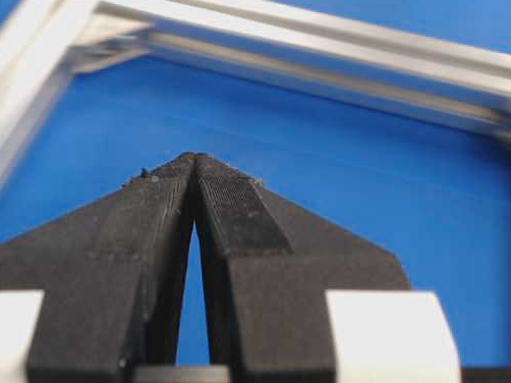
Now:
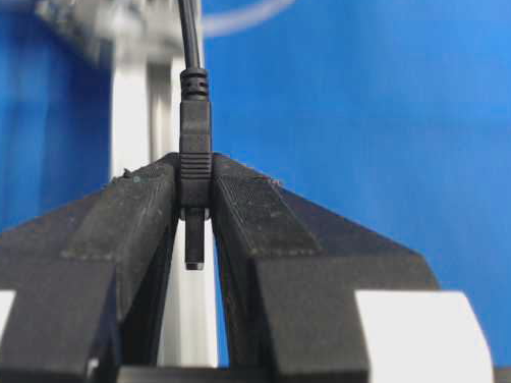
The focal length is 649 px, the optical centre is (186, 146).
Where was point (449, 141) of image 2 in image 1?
out of view
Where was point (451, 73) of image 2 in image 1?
out of view
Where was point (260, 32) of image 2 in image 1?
out of view
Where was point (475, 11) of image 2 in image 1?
out of view
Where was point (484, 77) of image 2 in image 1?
out of view
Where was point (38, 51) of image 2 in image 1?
[490, 164]
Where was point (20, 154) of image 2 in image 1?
[485, 235]
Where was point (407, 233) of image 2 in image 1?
out of view
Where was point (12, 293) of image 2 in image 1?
on the gripper
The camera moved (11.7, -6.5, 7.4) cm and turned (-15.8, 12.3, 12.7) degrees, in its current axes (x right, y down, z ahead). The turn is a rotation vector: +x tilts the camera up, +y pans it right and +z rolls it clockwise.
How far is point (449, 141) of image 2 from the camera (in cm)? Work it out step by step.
Same point in image 1: out of view, so can't triangulate
Estimated depth ≈ 23.9 cm
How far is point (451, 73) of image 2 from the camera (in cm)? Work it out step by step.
Same point in image 1: out of view, so can't triangulate
Estimated depth ≈ 25.3 cm
